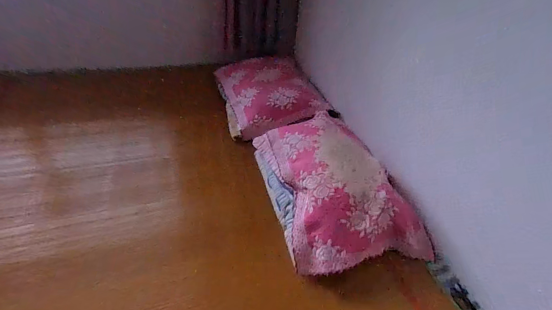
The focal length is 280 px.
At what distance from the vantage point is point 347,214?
74.3 cm

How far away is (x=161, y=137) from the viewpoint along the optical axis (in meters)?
1.13

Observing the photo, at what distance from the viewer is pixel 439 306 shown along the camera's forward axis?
70.1 centimetres

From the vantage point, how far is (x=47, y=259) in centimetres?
79.9

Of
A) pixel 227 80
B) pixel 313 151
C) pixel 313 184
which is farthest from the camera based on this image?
pixel 227 80

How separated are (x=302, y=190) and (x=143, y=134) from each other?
2.288 ft

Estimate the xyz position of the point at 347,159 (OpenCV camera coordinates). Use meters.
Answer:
(0.217, 0.012, 0.854)

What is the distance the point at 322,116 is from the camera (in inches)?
42.47

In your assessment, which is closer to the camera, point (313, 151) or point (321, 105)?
point (313, 151)

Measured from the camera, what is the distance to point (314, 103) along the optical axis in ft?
3.84

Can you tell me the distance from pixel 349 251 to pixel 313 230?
10.5 cm

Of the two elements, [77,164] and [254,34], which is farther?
[254,34]

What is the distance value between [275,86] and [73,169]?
855 millimetres

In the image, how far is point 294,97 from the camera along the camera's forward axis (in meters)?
1.18

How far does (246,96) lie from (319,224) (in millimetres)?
728

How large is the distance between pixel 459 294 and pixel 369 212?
29.8cm

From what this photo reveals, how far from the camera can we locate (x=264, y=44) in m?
1.48

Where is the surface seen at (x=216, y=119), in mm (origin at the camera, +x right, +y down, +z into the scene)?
(-267, -159, 1249)

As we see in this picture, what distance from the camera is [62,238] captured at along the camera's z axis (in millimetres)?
858

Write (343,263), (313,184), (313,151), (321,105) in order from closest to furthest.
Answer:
(343,263) < (313,184) < (313,151) < (321,105)

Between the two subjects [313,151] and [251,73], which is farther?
[251,73]

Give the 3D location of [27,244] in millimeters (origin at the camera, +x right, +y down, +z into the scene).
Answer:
(-706, 254, 796)

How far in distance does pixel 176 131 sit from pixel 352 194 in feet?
2.48
